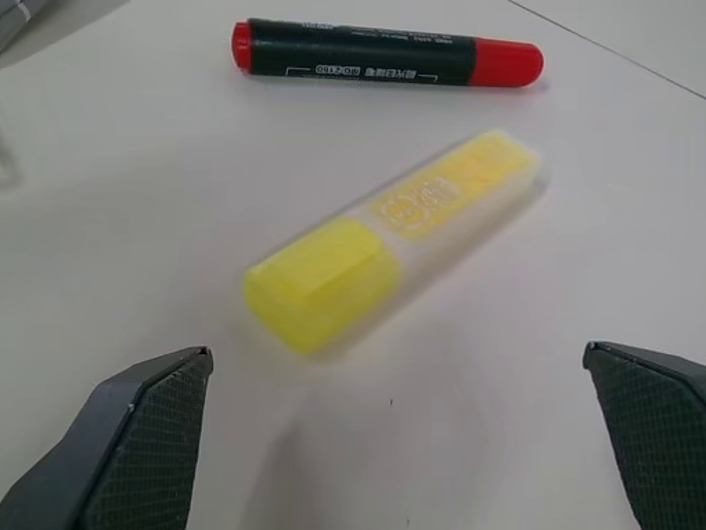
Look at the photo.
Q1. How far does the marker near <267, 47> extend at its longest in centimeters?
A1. 11.9cm

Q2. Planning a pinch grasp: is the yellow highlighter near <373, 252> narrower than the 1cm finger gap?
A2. nope

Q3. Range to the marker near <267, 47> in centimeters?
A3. 18.9cm

